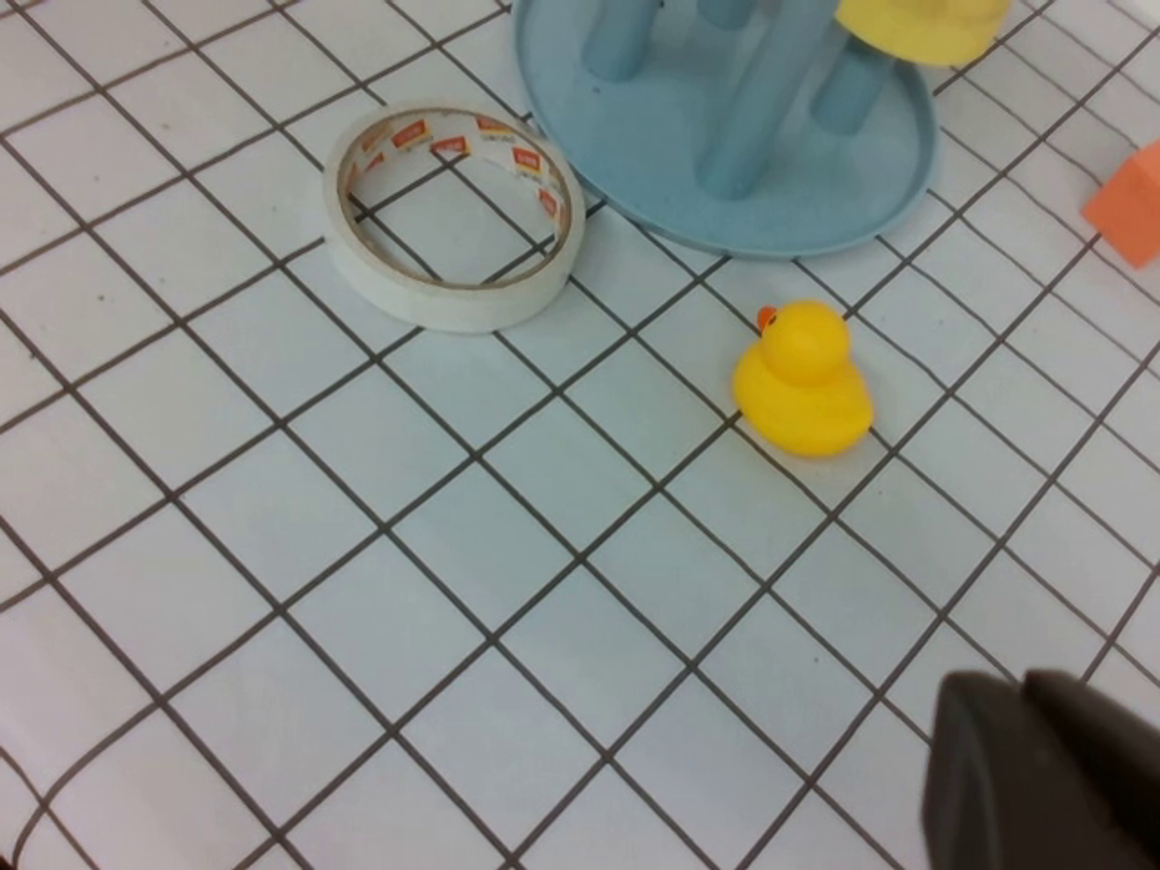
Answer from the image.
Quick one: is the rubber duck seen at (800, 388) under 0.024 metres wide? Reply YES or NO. NO.
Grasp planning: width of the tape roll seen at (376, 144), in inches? I'd estimate 3.5 inches.
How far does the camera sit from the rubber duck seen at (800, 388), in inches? The depth is 14.4 inches.
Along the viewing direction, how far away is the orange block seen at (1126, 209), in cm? The camera is 45.7 centimetres from the orange block seen at (1126, 209).
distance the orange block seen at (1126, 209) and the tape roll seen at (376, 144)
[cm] About 30.6 centimetres, straight-line.
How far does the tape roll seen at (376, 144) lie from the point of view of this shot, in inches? It's 15.5 inches away.
